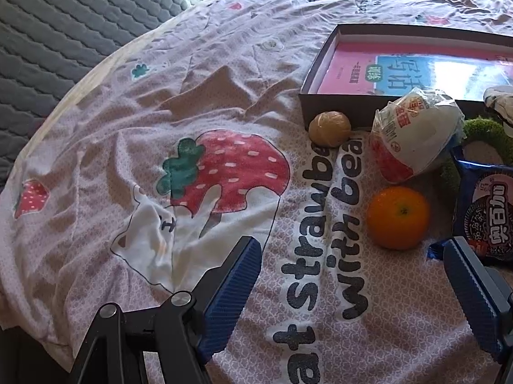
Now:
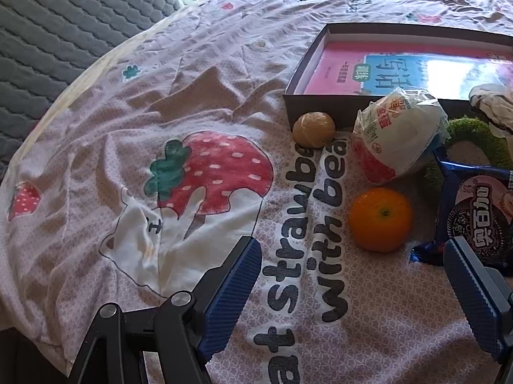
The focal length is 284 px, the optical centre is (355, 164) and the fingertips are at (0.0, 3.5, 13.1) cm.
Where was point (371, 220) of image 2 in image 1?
[389, 218]
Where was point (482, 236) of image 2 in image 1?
[498, 234]
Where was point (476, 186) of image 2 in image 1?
[492, 185]
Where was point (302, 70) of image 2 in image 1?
[315, 70]
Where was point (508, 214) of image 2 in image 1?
out of view
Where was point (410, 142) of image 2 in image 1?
[428, 142]
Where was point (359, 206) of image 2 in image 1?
[377, 204]
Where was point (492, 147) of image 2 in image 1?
[506, 147]
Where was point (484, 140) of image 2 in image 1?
[498, 140]
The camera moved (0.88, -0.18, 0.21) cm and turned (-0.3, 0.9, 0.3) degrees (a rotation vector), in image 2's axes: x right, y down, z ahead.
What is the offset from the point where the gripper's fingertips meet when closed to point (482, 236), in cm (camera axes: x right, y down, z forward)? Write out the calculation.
In image 1: (498, 234)
Lens distortion: too large to triangulate
Estimated depth ≈ 14.5 cm
Right of the camera ≈ 7.2 cm
Down from the camera ≈ 4.1 cm
From the fingertips = (right, down, depth) - fingertips = (7.2, 4.1, 14.5) - (0.0, 3.5, 13.1) = (7.2, 0.6, 1.4) cm
Between the fingers? no
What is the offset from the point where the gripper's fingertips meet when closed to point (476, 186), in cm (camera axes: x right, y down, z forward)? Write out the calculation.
In image 1: (492, 185)
Lens distortion: too large to triangulate
Estimated depth ≈ 14.7 cm
Right of the camera ≈ 6.7 cm
Down from the camera ≈ 1.2 cm
From the fingertips = (right, down, depth) - fingertips = (6.7, 1.2, 14.7) - (0.0, 3.5, 13.1) = (6.7, -2.3, 1.6) cm
Between the fingers? no
